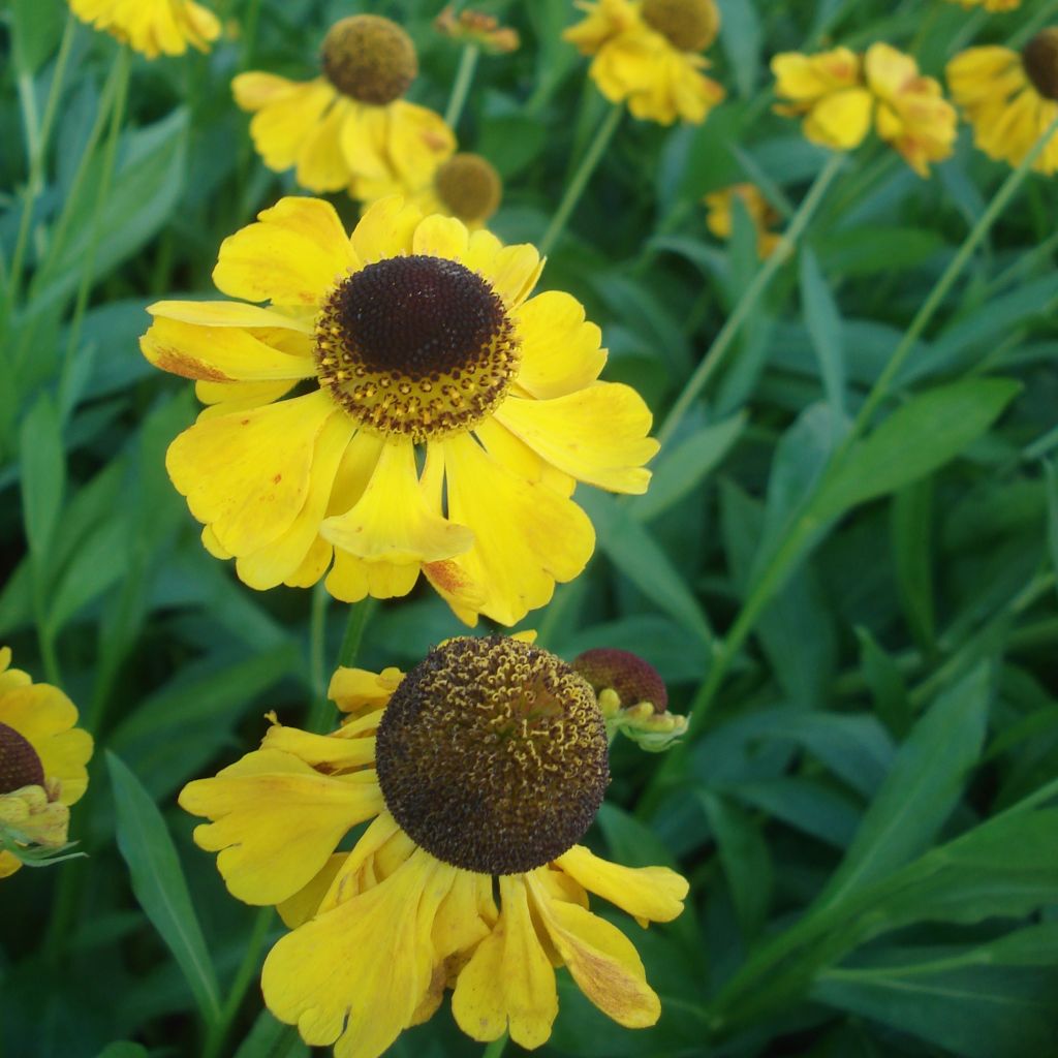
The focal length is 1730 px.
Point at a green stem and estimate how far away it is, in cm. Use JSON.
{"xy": [98, 211], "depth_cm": 26.1}
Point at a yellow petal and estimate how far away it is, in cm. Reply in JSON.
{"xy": [276, 821], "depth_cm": 17.1}
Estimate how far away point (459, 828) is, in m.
0.168
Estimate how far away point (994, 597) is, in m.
0.338
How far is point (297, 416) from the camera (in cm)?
18.1
